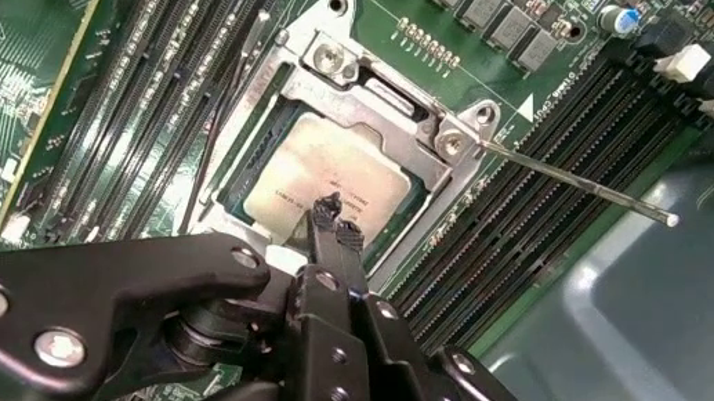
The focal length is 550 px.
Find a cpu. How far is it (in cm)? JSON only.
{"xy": [308, 168], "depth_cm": 16.9}
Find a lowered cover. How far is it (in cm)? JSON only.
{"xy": [377, 76], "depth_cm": 16.1}
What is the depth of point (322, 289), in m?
0.121
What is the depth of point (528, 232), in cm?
18.5
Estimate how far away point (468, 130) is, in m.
0.166
